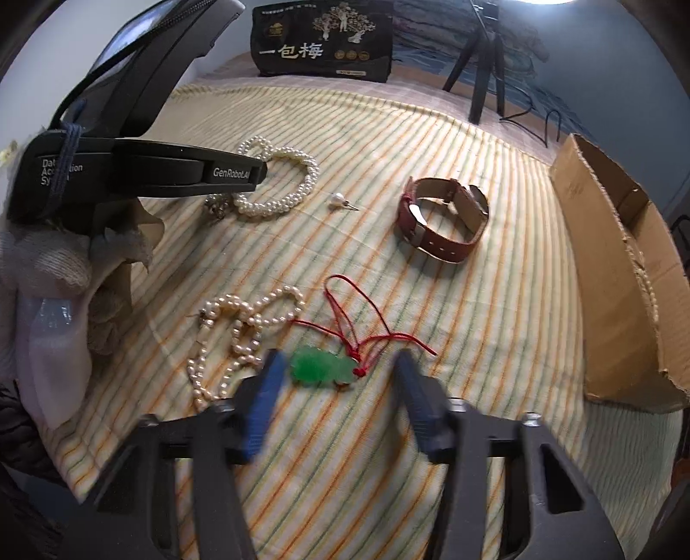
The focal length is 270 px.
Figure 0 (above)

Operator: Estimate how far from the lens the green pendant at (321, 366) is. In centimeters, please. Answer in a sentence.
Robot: The green pendant at (321, 366) lies at roughly 11.7 cm from the camera.
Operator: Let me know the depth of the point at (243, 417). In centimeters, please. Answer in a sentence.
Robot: The depth of the point at (243, 417) is 6.5 cm.
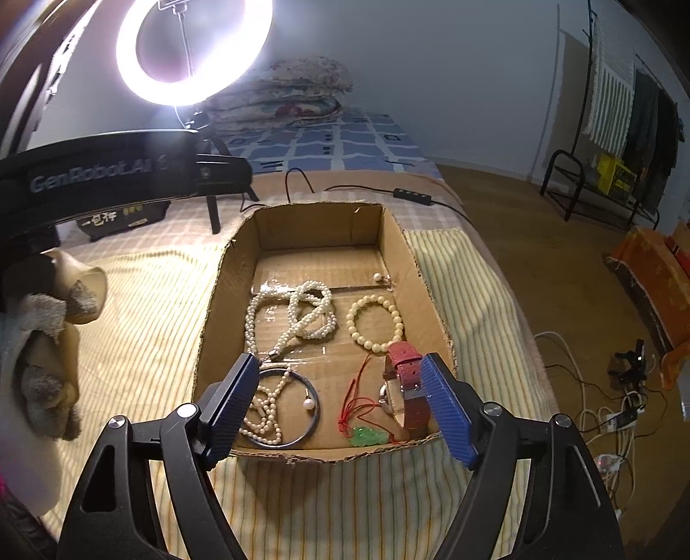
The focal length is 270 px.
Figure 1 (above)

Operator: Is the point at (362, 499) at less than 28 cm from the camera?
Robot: Yep
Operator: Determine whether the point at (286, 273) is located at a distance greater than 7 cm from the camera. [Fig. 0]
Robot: Yep
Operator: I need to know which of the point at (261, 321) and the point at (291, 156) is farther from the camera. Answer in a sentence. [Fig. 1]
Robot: Looking at the point at (261, 321) and the point at (291, 156), the one further back is the point at (291, 156).
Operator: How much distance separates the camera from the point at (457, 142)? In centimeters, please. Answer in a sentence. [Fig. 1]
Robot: From the lens, the point at (457, 142) is about 141.2 cm away.
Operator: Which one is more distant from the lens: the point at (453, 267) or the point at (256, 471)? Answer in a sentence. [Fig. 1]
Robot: Comparing the point at (256, 471) and the point at (453, 267), the more distant object is the point at (453, 267).
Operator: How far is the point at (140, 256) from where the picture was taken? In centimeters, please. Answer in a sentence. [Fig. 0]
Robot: The distance between the lens and the point at (140, 256) is 9.7 cm.
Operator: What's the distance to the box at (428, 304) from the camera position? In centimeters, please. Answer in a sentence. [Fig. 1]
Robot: The camera sees the box at (428, 304) at a depth of 20.3 cm.
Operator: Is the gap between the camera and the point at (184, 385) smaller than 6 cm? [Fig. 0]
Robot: Nope
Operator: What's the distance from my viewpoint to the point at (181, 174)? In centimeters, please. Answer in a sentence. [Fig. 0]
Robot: The camera is separated from the point at (181, 174) by 7.8 cm.
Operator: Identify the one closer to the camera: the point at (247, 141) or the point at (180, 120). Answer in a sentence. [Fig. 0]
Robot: Looking at the point at (247, 141) and the point at (180, 120), the camera sits closer to the point at (247, 141).
